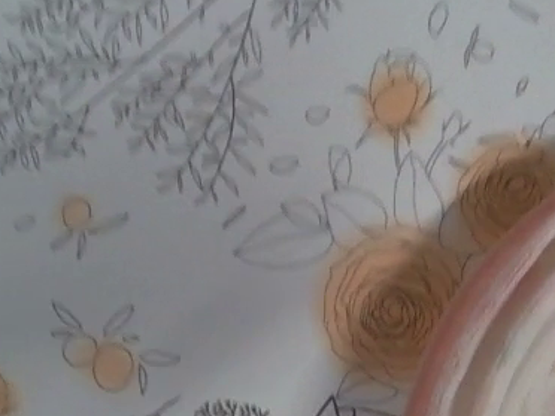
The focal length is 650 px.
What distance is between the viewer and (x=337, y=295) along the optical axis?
16.9 centimetres

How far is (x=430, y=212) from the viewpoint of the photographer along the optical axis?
0.168 meters

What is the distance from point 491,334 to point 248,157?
0.246 ft

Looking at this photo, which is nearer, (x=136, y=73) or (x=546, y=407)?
(x=546, y=407)

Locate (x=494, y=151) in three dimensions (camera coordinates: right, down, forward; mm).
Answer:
(56, -14, 168)

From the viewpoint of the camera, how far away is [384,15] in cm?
17.0

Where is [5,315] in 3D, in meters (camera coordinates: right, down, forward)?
(-0.074, 0.029, 0.174)

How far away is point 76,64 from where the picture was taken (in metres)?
0.174

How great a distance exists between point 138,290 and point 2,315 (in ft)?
0.126

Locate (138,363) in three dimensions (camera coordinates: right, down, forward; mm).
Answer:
(-37, 42, 171)

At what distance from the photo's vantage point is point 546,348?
0.145 m

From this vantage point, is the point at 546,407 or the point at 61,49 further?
the point at 61,49

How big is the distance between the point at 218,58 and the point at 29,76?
0.051 meters

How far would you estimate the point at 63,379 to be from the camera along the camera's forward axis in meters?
0.172

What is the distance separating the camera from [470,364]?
0.458ft

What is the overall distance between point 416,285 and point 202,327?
2.27 inches

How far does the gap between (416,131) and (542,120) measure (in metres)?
0.032

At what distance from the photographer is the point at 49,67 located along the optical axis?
0.175 meters

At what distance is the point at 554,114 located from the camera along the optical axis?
0.548ft

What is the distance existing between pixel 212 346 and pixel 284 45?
81mm
